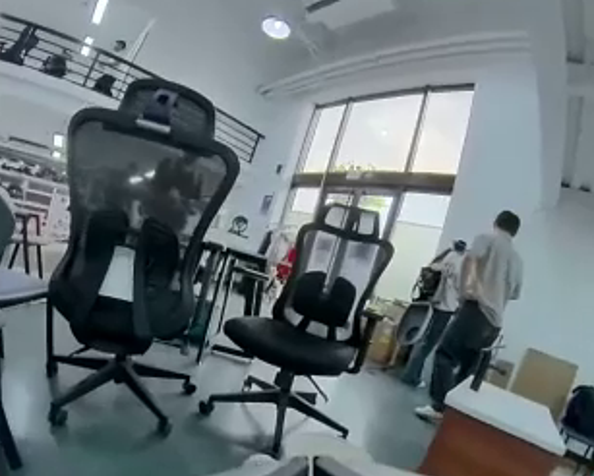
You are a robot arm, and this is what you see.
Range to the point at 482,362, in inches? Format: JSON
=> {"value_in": 38.0}
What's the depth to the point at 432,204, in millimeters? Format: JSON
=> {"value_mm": 4264}
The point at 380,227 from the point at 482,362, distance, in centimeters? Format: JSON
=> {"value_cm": 82.3}
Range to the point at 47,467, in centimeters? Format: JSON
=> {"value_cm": 51.3}
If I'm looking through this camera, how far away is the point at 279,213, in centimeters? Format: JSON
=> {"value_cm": 589.4}
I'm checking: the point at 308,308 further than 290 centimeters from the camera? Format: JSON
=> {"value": false}
